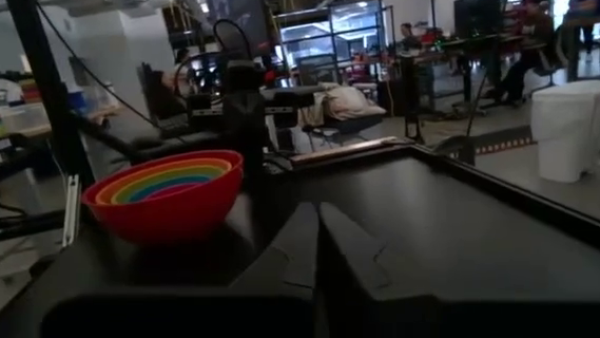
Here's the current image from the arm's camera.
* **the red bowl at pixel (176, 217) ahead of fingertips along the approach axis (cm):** 30.8
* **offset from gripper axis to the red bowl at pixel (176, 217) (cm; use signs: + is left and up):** (15.1, -17.9)
